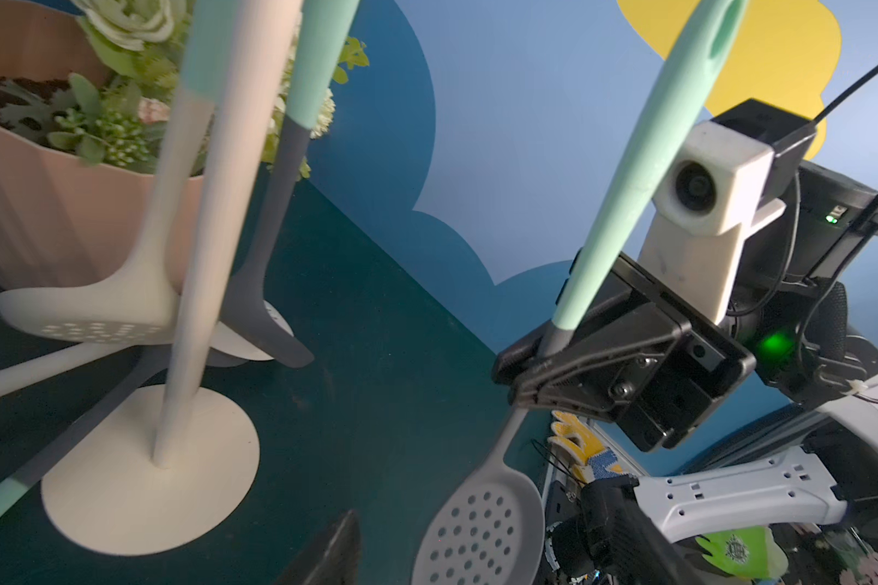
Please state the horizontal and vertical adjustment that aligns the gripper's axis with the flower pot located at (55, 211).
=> 301 millimeters left, 27 millimeters up.
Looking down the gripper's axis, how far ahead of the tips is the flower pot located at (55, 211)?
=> 193 millimeters.
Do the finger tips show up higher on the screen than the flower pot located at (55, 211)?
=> No.
